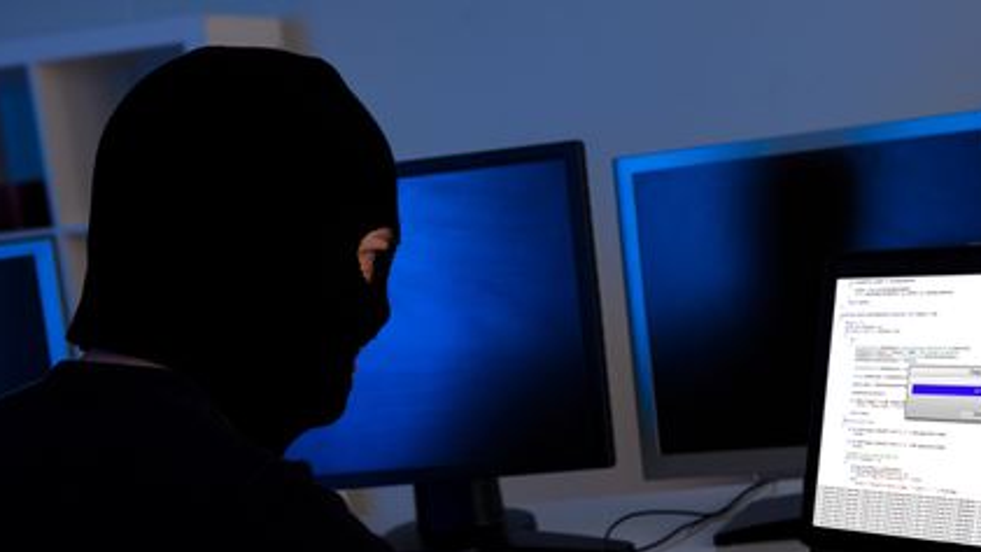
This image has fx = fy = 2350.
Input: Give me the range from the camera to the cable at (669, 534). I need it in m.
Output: Approx. 2.32 m
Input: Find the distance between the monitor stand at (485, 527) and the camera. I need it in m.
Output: Approx. 2.38 m
